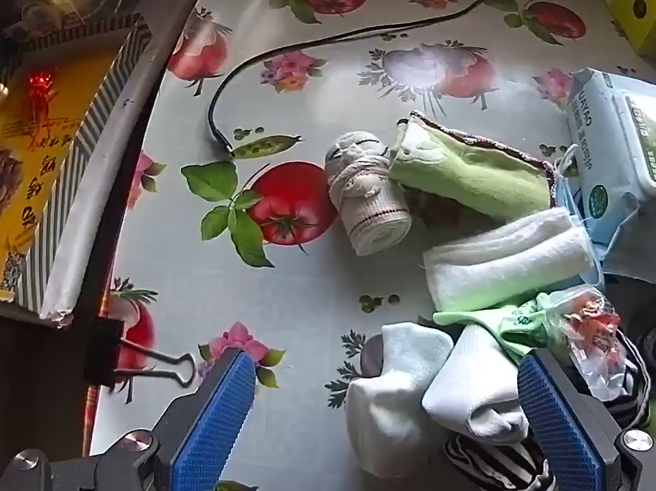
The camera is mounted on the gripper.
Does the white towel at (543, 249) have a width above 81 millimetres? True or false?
false
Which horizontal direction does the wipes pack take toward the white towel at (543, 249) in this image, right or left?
left
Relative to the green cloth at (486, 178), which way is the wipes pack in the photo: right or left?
right
